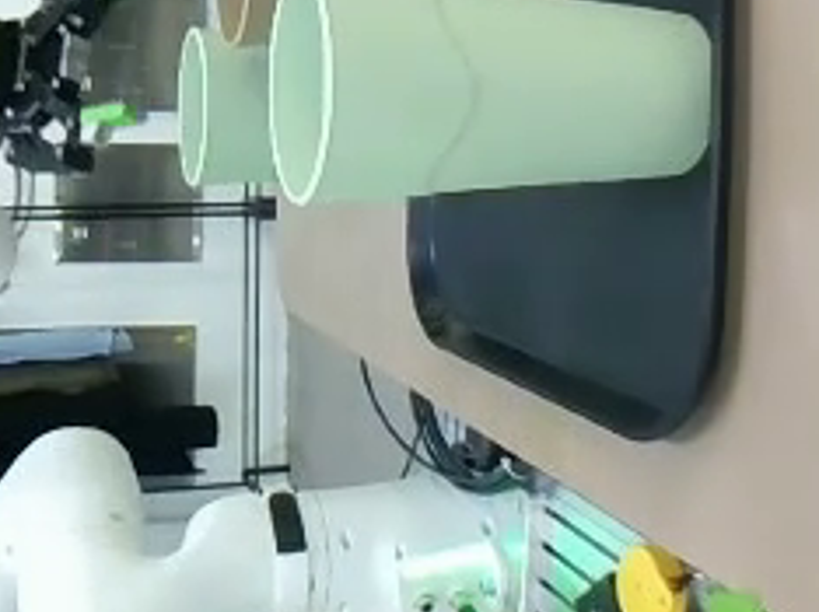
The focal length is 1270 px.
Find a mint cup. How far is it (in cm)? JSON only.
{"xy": [418, 89], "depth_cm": 42.4}
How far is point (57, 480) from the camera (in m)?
0.975
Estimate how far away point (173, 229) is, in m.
4.252
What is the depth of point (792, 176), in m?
0.425
